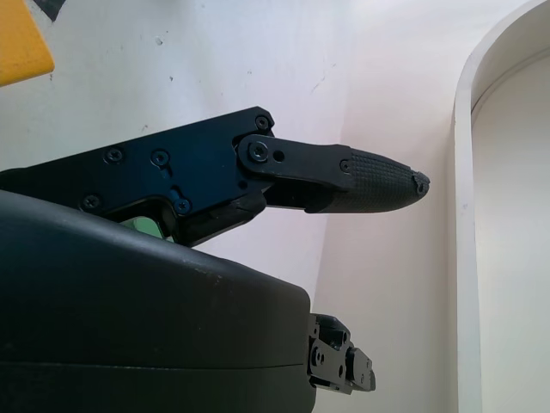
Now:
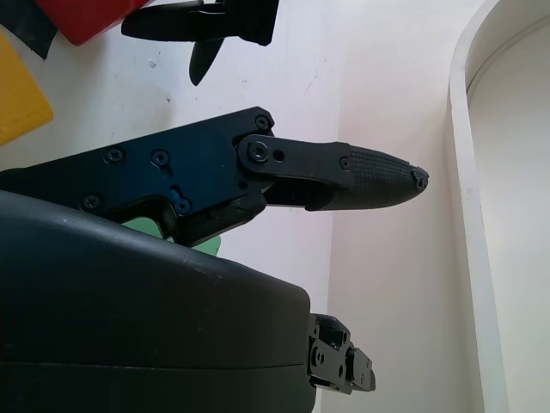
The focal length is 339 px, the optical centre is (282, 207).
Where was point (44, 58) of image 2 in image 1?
[53, 20]
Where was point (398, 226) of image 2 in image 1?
[391, 235]
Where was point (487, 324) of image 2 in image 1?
[469, 338]
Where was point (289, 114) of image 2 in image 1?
[292, 112]
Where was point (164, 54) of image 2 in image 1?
[171, 33]
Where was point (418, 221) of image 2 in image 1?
[411, 232]
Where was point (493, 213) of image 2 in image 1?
[487, 232]
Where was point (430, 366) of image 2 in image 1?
[410, 375]
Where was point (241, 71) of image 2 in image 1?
[247, 63]
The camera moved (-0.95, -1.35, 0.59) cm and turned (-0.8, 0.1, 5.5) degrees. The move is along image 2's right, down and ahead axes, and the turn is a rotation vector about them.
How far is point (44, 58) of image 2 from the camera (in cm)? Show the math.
In image 1: (53, 20)
Lens distortion: small
With the camera's turn undone = (53, 20) rotated by (0.8, -0.1, -5.5) degrees = (33, 37)
Parallax in y = 37 − 58 = -21 px
Pixels from centre = 37 − 207 = -170 px
Depth = (focal length × move down − pixels from centre × move ahead) ÷ parallax = (339 × (-1.35) − (-170) × 0.59) ÷ (-21) = (-457.65 − (-100.3)) ÷ (-21) = -357.35 ÷ (-21) = 17.0 cm
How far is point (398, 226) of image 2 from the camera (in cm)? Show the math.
In image 1: (391, 235)
Lens distortion: small
With the camera's turn undone = (391, 235) rotated by (0.8, -0.1, -5.5) degrees = (392, 220)
Parallax in x = 392 − 398 = -6 px, too small to triangulate
Depth ≈ 69.2 cm
